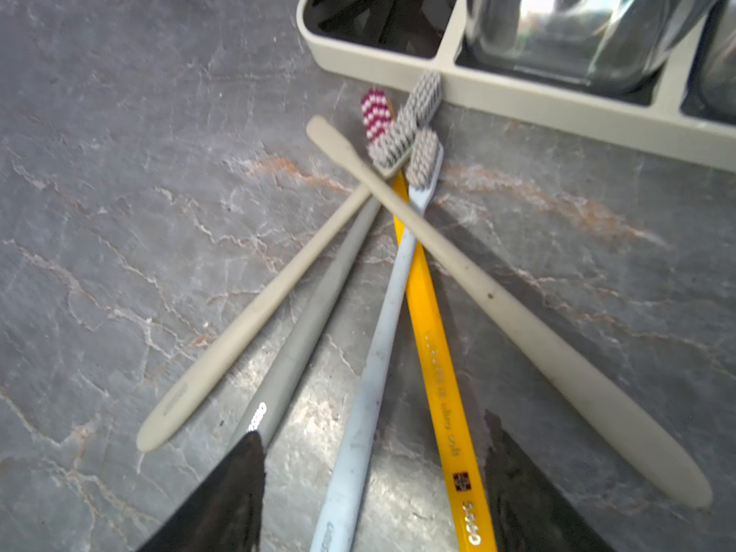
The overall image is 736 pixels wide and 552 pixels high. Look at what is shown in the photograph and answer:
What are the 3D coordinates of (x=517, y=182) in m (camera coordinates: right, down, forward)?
(0.061, -0.036, 0.137)

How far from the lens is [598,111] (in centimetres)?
11.8

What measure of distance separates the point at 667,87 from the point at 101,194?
0.866 feet

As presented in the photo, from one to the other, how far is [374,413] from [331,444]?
2.8 cm

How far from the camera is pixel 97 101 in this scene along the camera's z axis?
0.200 metres

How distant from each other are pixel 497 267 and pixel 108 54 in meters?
0.250

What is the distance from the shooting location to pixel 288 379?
0.145 metres

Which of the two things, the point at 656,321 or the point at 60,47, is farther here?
the point at 60,47

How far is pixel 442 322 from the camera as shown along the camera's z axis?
13.9 cm

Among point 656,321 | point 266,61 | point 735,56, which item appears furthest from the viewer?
point 266,61

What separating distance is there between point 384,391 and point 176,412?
0.094 m

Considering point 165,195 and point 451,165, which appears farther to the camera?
point 165,195

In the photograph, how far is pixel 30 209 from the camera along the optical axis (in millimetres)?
205

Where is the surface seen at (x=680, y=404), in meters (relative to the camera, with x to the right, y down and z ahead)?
(0.108, 0.041, 0.118)

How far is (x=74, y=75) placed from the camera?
8.15 inches

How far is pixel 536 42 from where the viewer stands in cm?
11.9

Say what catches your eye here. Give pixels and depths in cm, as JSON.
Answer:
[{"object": "blue brush", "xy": [373, 365], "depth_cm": 13.4}]

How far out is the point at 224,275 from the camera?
6.57 inches
